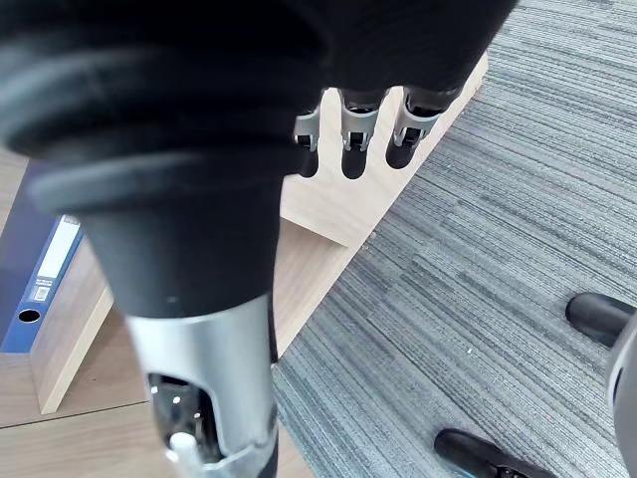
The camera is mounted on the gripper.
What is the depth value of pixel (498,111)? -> around 62.4 cm
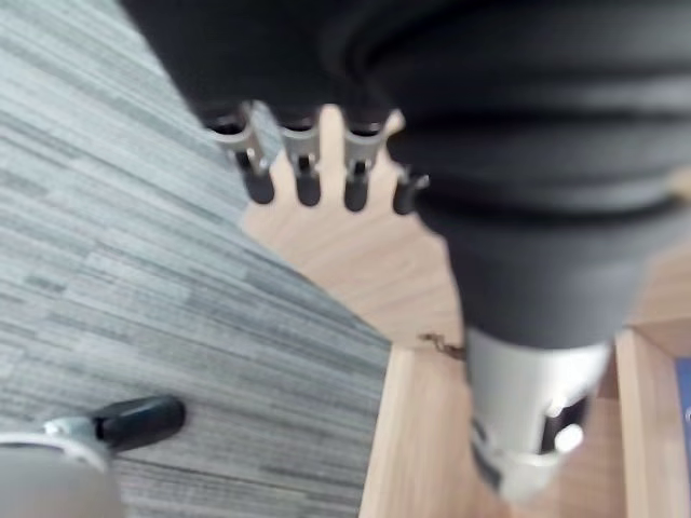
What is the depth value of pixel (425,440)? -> around 66.5 cm
